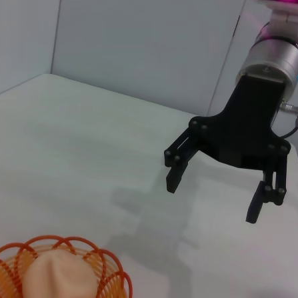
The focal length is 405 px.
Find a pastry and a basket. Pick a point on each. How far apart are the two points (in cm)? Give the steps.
Pastry: at (59, 278), depth ≈ 32.0 cm
Basket: at (45, 271), depth ≈ 32.3 cm
Offset across the image ≈ 1.2 cm
Depth offset = 32.3 − 32.0 = 0.3 cm
Straight-line distance = √(offset across the image² + depth offset²) = √(1.2² + 0.3²) = 1.2 cm
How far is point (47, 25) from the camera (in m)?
0.870
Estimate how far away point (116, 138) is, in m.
0.714
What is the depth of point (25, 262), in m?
0.363
